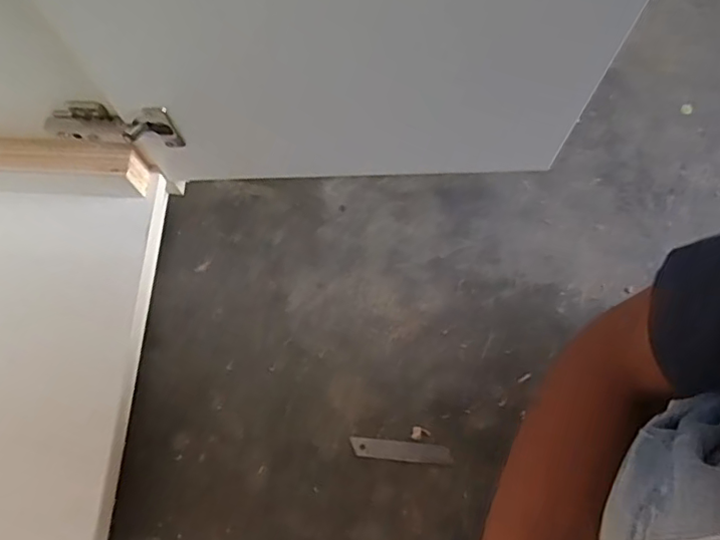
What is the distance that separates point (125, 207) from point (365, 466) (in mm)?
354

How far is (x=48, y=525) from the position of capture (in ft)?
1.668

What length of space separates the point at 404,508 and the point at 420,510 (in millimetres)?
16

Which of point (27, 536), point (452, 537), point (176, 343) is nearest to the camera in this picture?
point (27, 536)

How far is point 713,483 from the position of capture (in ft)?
0.691

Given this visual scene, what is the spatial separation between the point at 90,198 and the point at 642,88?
63.6cm

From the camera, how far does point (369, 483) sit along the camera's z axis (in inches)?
22.86

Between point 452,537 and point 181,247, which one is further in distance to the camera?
point 181,247

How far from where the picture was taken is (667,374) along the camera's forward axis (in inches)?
12.67

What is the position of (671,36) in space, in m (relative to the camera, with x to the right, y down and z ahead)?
(0.377, -0.283, 0.706)

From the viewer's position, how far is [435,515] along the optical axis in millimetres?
570

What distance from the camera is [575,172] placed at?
67.5 cm

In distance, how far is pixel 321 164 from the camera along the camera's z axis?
0.592 metres

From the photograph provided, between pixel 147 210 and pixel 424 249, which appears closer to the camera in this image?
pixel 147 210

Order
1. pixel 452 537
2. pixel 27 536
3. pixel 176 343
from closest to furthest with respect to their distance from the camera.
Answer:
pixel 27 536 → pixel 452 537 → pixel 176 343

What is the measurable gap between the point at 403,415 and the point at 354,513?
106 millimetres

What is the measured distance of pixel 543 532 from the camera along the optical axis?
1.119 feet

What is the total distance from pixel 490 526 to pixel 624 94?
0.557 meters

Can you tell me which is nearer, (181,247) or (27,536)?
(27,536)

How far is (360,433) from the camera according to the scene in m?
0.597

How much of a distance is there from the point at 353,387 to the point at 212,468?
164mm

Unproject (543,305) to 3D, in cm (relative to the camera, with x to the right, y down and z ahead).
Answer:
(19.9, 3.9, 63.1)

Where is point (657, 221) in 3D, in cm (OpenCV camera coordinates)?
(33.2, -5.4, 65.2)
